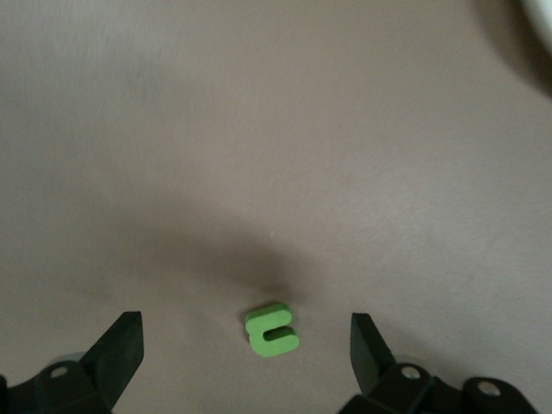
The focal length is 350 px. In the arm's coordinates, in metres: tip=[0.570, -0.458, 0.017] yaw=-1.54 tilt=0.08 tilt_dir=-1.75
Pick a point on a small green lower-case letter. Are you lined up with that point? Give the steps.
Small green lower-case letter: at (272, 338)
Spot straight below the gripper: (246, 320)
Gap right in the image ≈ 0.013 m
Gap up in the image ≈ -0.011 m
Image right, in the arm's axes = (cos(yaw), sin(yaw)) = (cos(-1.54), sin(-1.54)) = (0.031, -1.000)
Image up, in the arm's axes = (-sin(yaw), cos(yaw)) = (1.000, 0.031)
Move = gap right * image right + gap up * image up = 0.013 * (0.031, -1.000) + (-0.011) * (1.000, 0.031) = (-0.011, -0.013) m
Target = tip + move = (0.570, -0.458) + (-0.011, -0.013) = (0.559, -0.471) m
Distance to move = sqrt((-0.011)^2 + (-0.013)^2) = 0.017 m
Lined up (within 0.02 m)? 0.017 < 0.02, so yes
